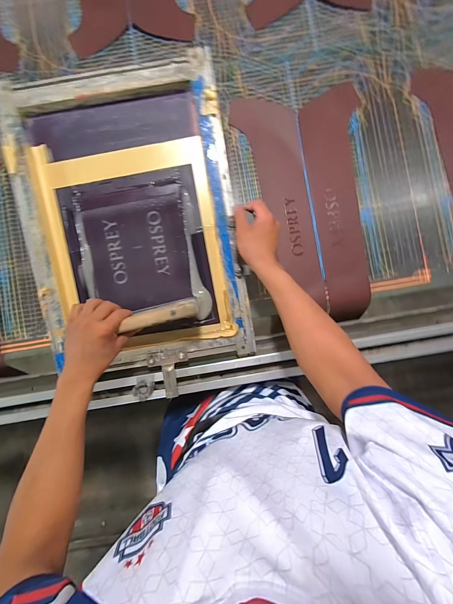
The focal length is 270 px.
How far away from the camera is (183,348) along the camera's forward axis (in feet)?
1.709

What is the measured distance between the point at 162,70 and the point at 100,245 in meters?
0.325

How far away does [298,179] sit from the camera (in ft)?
1.864

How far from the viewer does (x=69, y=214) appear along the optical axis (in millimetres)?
504

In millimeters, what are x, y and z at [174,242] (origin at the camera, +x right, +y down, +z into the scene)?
(-103, -115, 525)

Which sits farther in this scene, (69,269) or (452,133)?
(452,133)

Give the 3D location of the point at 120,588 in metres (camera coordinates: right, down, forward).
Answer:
(-0.084, 0.225, 0.213)

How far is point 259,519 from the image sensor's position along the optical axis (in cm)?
21.2

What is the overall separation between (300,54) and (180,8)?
0.270m

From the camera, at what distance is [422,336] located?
556mm

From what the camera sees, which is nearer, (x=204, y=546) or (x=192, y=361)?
(x=204, y=546)

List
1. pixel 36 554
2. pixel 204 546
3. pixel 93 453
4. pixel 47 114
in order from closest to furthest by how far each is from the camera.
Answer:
1. pixel 204 546
2. pixel 36 554
3. pixel 47 114
4. pixel 93 453

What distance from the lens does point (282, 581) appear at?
6.72 inches

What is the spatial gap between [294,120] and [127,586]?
72.0 cm

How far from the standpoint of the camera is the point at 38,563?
0.297 meters

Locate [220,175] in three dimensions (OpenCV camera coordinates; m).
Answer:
(-0.013, -0.231, 0.494)

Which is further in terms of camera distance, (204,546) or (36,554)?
(36,554)

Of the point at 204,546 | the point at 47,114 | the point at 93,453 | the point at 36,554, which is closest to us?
the point at 204,546

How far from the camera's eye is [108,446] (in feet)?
4.231

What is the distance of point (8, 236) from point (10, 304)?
139 mm

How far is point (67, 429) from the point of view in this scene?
35.5 cm

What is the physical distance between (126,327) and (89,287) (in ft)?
0.543

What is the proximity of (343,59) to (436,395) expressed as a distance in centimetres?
133.0
